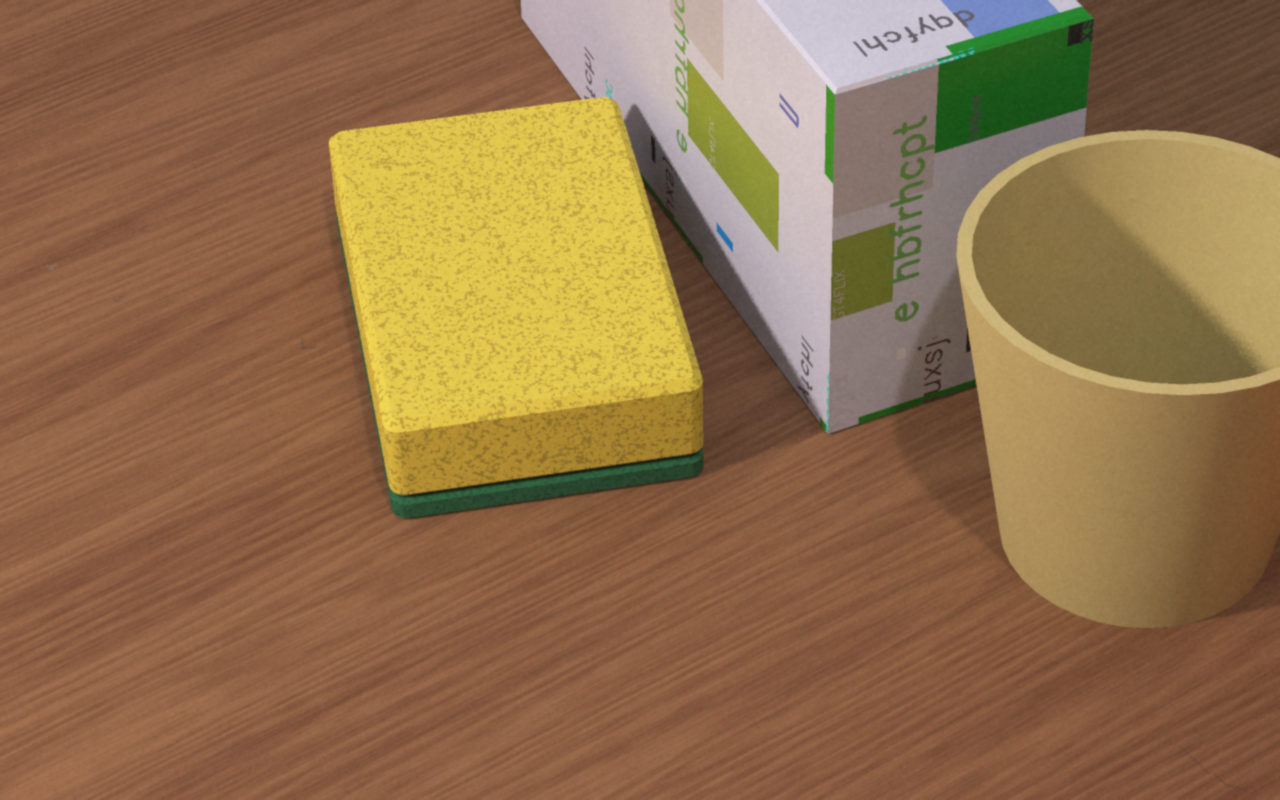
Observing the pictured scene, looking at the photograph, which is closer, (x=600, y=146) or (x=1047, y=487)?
(x=1047, y=487)

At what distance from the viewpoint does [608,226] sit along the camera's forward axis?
2.446 ft

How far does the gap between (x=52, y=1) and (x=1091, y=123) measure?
0.887 ft

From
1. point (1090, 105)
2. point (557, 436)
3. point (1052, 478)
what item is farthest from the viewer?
point (1090, 105)

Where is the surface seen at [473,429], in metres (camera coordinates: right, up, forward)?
(-0.035, -0.006, 0.702)

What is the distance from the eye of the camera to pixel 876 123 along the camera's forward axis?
681mm

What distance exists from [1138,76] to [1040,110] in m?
0.139

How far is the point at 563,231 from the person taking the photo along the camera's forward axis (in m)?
0.745

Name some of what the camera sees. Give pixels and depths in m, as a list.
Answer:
- sponge (514,308): 0.725 m

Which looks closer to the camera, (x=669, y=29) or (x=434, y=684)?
(x=434, y=684)

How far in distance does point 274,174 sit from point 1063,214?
212 millimetres

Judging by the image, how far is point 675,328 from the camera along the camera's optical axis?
71.9 cm

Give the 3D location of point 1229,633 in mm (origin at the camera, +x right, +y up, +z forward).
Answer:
(122, -48, 686)

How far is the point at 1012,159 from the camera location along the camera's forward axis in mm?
704

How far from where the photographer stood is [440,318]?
72.3 cm

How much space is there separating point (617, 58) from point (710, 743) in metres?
0.196

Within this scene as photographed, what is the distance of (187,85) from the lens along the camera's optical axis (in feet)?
2.741

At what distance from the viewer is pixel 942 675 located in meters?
0.679
